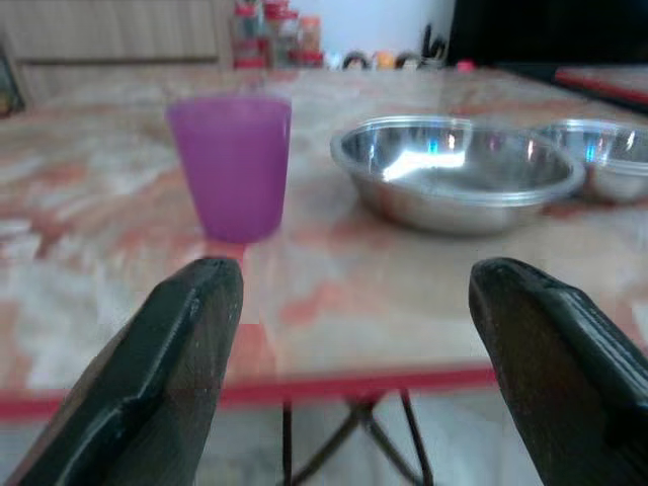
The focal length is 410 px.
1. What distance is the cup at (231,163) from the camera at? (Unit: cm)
23.5 cm
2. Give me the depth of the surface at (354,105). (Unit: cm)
62.4 cm
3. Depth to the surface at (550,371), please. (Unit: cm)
6.9 cm
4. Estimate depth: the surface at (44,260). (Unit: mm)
253 mm
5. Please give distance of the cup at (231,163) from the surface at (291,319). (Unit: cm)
9.6 cm
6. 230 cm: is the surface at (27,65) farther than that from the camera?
no
